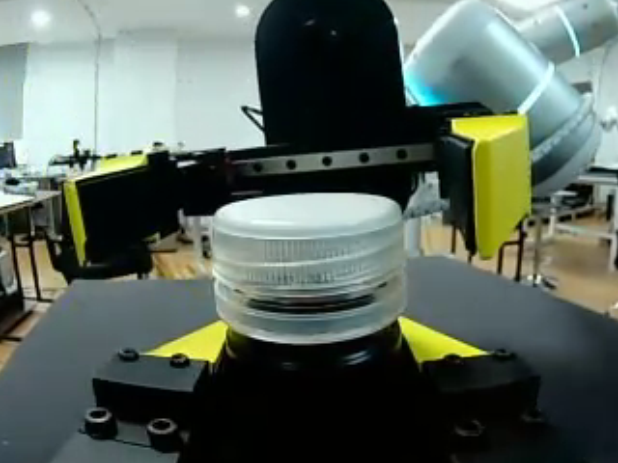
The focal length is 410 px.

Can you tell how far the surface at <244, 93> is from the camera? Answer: 427.4 centimeters
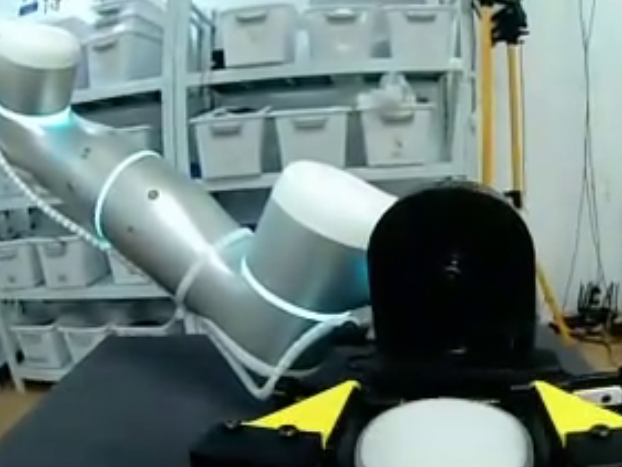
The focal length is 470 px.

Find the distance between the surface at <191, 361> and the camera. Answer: 59.7 centimeters
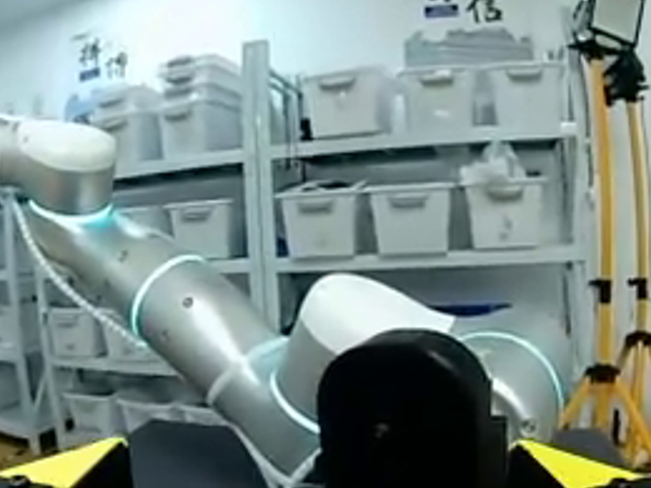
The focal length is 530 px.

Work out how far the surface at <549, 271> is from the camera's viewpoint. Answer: 195.8 centimeters
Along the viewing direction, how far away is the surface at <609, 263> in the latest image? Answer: 156.8 centimeters
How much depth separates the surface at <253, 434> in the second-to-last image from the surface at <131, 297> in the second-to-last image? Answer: 177.7 centimeters
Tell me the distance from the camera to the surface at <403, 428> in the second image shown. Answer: 9.3 centimeters
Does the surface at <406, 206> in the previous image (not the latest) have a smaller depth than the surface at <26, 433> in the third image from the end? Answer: yes
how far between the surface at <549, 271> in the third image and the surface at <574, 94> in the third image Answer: 70.8 centimeters
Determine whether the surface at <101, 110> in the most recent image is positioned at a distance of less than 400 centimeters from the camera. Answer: yes
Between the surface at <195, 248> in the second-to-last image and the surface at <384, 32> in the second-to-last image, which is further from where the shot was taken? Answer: the surface at <384, 32> in the second-to-last image
